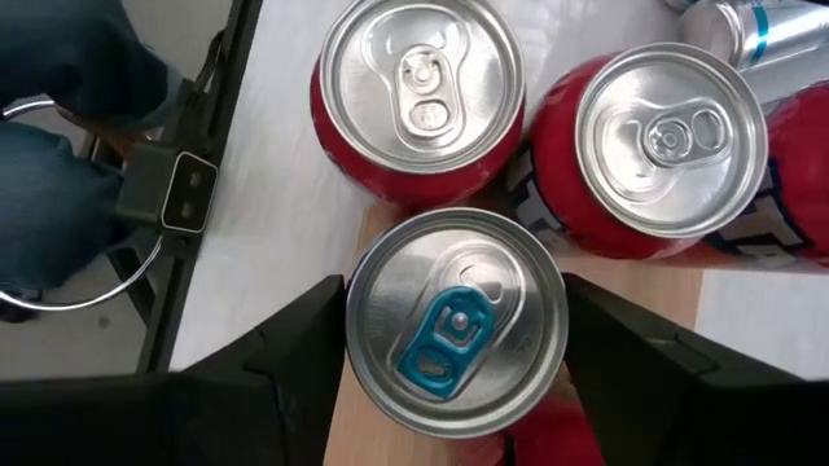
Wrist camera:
**Hit the silver can at (x=755, y=33) from its right side, as seen in the image: would it move toward the picture's middle?**
yes

**In a depth image where larger numbers mean farther from the camera, which would have the larger value, the silver can at (x=755, y=33) or the red can at (x=635, y=174)?**
the silver can

**Ranked by vertical place in the image, with rank 1 nearest the top edge, which of the silver can at (x=755, y=33) or the red can at (x=635, y=174) has the higher-numbered rank?**
the red can

**In a camera coordinate system whose z axis points into the scene, would the red can at (x=635, y=174) sit at a higher z than the silver can at (x=755, y=33)?**
no

